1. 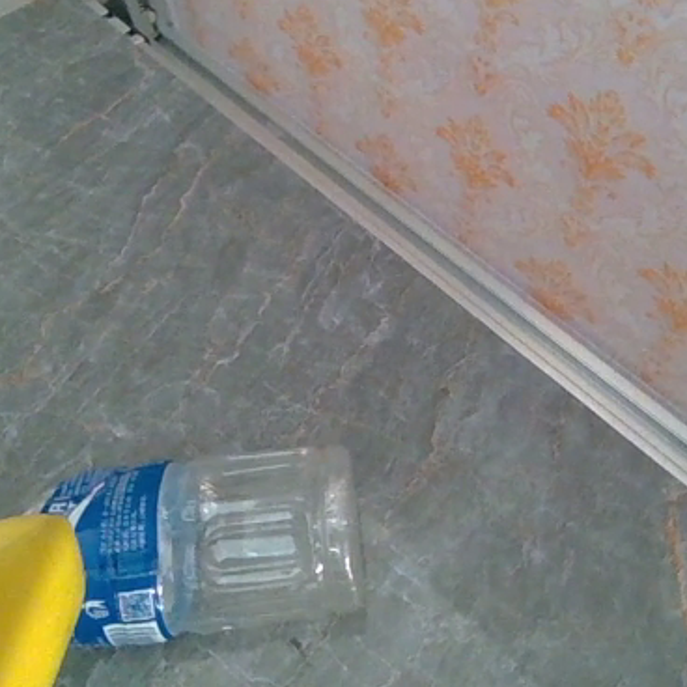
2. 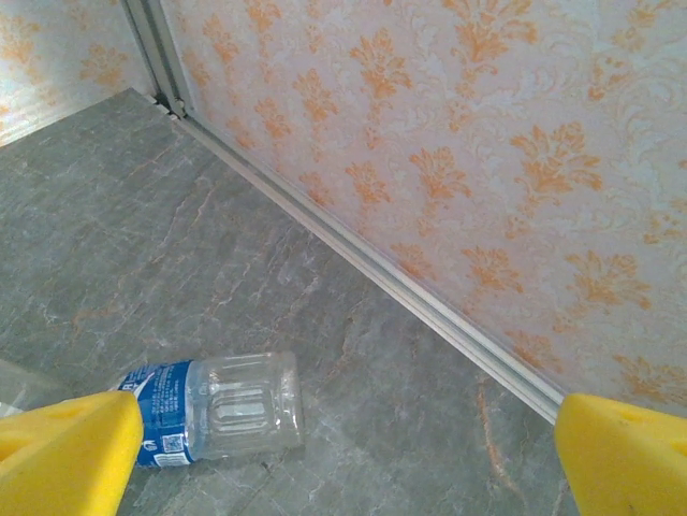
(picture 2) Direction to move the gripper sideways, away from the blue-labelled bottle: right.
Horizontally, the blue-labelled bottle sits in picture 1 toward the left.
